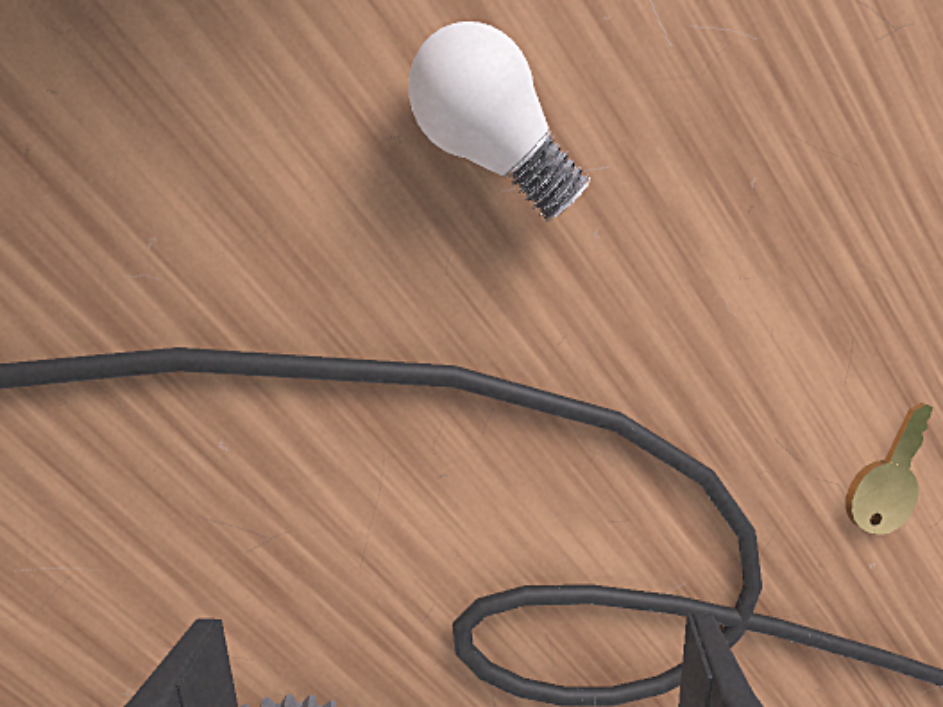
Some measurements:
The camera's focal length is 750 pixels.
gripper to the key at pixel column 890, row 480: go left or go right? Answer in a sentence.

For the key at pixel column 890, row 480, it's right.

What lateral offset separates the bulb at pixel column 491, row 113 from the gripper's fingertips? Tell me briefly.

Maybe 0.3 in to the right.

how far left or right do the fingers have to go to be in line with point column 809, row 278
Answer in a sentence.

I'd say 3.5 in to the right.

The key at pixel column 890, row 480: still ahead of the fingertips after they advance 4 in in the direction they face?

No

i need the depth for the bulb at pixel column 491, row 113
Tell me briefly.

5.8 in, roughly.

